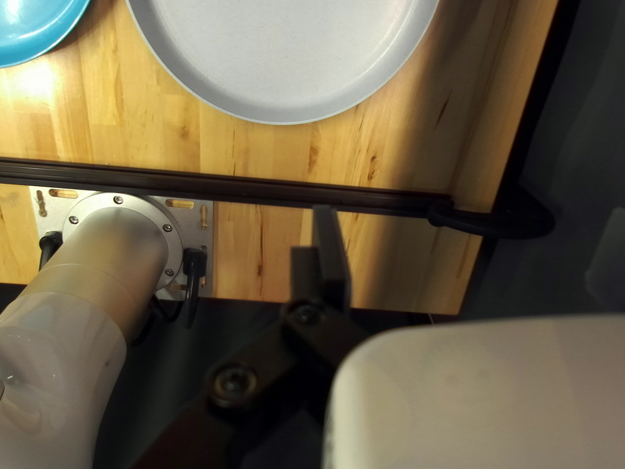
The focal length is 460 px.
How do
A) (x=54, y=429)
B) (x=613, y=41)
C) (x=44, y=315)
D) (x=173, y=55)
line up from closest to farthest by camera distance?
(x=54, y=429)
(x=44, y=315)
(x=173, y=55)
(x=613, y=41)

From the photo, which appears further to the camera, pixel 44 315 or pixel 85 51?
pixel 85 51

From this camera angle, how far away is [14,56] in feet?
1.216

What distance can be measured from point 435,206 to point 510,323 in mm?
386

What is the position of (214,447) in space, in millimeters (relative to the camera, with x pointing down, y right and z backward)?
(39, -18, -83)

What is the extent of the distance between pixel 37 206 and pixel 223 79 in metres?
0.238

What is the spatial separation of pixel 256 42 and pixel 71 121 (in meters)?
0.191

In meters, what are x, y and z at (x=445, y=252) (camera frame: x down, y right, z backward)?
(0.019, 0.140, -0.501)

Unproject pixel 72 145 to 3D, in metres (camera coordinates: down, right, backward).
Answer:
(-0.087, -0.233, -0.432)

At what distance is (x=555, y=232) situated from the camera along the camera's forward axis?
0.473 metres

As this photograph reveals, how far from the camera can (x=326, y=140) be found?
439 millimetres

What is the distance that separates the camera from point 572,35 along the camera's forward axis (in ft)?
1.480

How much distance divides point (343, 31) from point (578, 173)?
0.254 metres

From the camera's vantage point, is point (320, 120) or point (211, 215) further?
point (211, 215)

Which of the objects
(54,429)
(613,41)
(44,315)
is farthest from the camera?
(613,41)

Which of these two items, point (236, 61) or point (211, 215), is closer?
point (236, 61)

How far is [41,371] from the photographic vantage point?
285 mm

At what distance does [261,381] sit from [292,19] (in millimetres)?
361

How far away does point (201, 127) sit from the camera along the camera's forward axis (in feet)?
1.406

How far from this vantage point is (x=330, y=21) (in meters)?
0.389

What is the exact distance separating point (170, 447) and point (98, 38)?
40.2 cm

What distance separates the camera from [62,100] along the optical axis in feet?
1.346

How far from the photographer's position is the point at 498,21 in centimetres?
39.6
